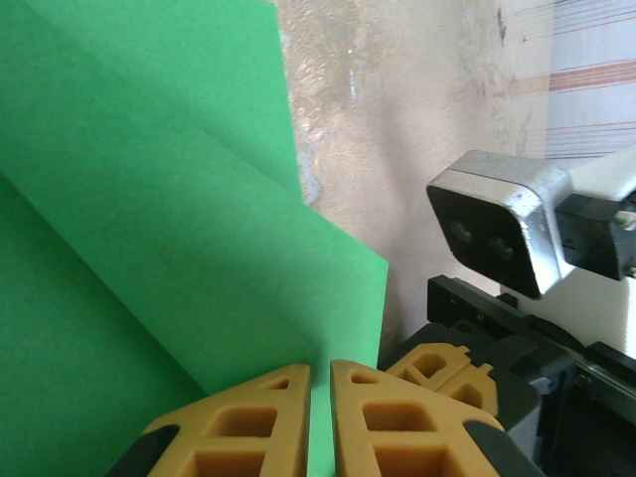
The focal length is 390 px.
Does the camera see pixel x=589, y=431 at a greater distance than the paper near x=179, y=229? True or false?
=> true
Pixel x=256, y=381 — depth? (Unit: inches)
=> 3.2 in or so.
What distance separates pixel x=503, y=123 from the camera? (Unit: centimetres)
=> It's 33.3 cm away.
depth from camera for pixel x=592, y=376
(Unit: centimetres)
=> The depth is 12.7 cm.
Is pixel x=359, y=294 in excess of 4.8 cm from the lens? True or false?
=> true
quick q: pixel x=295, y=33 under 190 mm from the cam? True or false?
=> true
